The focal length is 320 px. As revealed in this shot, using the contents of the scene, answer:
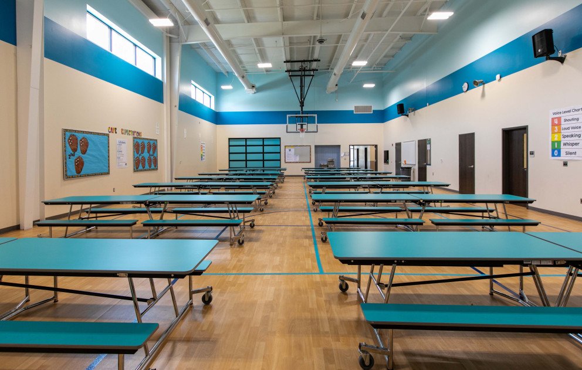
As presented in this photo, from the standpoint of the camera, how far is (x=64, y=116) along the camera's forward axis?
623 centimetres

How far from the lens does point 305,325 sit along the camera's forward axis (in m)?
2.18

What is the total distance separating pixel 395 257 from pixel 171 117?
1076 centimetres

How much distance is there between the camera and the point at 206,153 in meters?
15.6

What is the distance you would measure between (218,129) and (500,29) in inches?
533

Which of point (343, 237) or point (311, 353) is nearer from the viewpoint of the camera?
point (311, 353)

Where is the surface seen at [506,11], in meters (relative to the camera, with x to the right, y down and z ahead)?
(4.98, -4.02, 7.38)

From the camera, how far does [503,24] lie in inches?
295

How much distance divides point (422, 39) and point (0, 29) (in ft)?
40.1

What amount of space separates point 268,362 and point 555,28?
7.60 meters

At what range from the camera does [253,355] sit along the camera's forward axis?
1854mm

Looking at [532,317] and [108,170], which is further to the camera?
[108,170]

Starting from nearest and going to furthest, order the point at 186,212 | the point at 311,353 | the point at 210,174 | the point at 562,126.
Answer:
the point at 311,353
the point at 186,212
the point at 562,126
the point at 210,174

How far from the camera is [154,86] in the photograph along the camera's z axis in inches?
398

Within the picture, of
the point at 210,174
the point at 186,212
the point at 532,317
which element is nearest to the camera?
the point at 532,317

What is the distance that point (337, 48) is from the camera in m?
13.4

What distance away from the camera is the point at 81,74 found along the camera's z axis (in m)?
6.72

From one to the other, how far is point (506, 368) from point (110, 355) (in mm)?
2266

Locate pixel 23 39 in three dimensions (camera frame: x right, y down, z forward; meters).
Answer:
(-4.40, -2.40, 5.25)

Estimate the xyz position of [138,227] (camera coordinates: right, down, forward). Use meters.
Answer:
(-2.63, 0.73, 5.48)

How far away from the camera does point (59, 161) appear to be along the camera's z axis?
6.11 m

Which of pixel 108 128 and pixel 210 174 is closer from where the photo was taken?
pixel 108 128

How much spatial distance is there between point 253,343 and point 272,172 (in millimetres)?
10417
